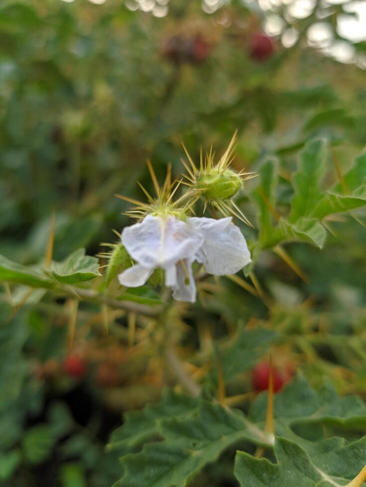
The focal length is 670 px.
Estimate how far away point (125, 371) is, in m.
0.28
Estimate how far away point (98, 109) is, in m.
0.31
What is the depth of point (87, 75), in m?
0.33
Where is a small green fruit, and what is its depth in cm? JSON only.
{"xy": [117, 263], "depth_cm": 15.7}
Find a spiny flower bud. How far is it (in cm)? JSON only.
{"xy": [216, 182], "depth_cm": 15.9}
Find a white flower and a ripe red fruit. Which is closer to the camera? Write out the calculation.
White flower: pixel (183, 251), depth ≈ 14.8 cm
Ripe red fruit: pixel (265, 377), depth ≈ 24.9 cm
Depths: 14.8 < 24.9
Closer to the camera: white flower
